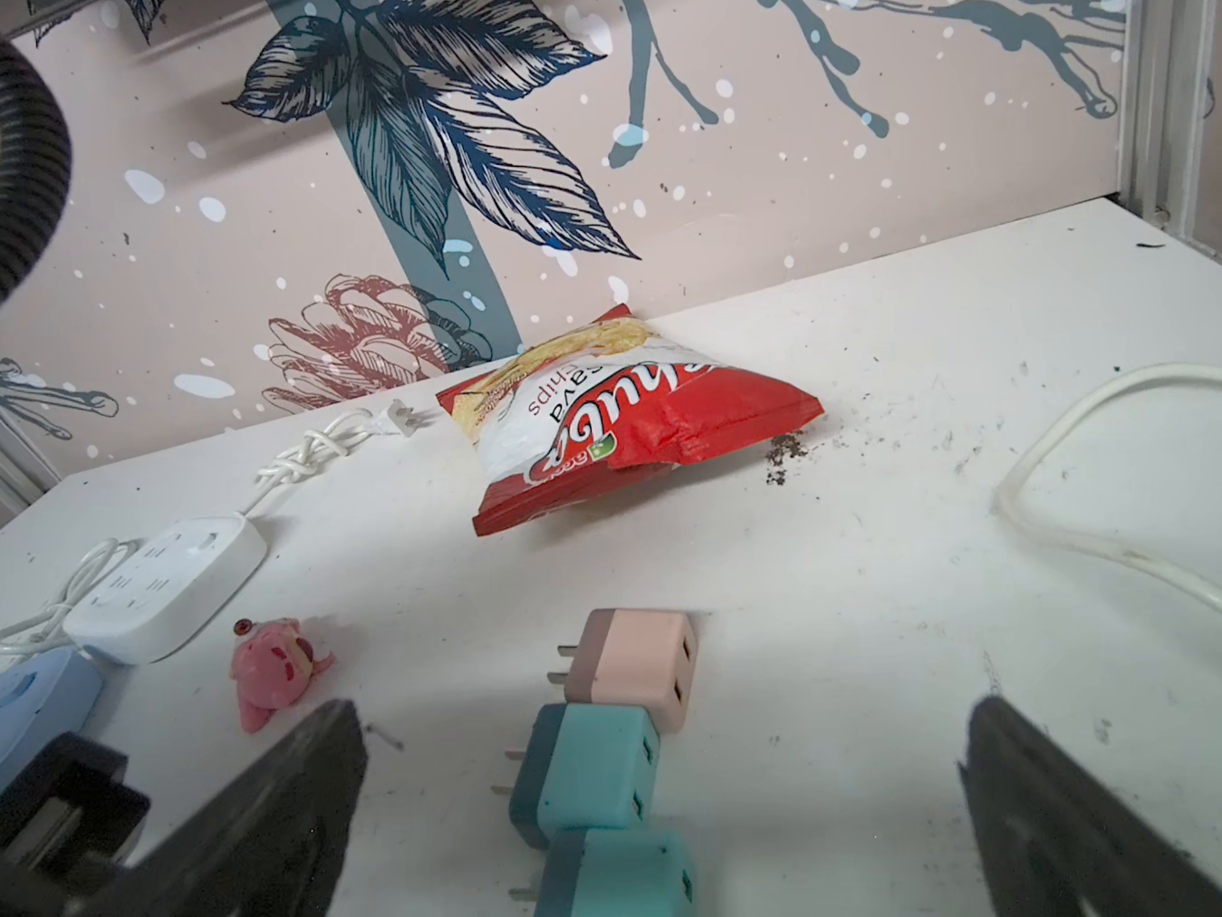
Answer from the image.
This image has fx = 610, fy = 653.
Q1. In terms of width, is the blue socket block at pixel <584, 786> smaller than 4.6 inches?
a) Yes
b) No
A1. a)

Q2. Relative to the pink pig, which way is the blue socket block at pixel <584, 786> in the photo: right or left?
a) left
b) right
A2. b)

